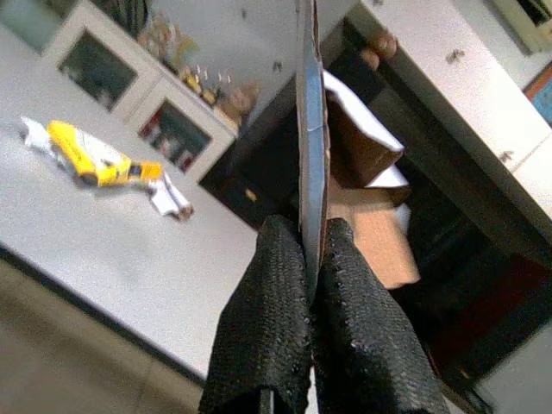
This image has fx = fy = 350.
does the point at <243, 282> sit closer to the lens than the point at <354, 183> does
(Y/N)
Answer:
Y.
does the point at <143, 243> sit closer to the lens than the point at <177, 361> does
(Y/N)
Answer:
N.
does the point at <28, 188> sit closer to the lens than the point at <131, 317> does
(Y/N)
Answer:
N.
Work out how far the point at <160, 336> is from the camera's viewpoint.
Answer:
0.381 m.
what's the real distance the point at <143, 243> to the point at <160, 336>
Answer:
0.181 m.
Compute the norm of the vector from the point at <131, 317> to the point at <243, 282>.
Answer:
0.358 m.
